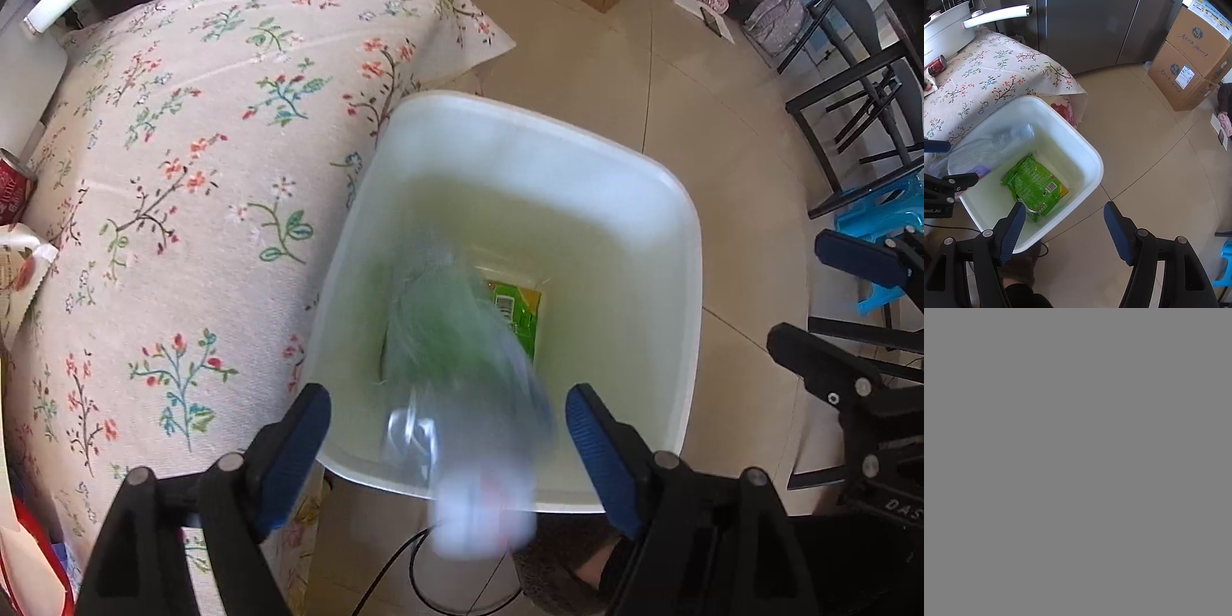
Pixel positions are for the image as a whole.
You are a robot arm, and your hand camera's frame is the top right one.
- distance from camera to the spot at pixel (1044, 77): 235 mm
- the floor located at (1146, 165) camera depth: 537 mm
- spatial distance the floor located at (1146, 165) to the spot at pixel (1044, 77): 487 mm
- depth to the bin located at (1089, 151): 236 mm
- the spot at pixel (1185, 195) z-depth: 523 mm
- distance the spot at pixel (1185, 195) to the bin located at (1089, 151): 599 mm
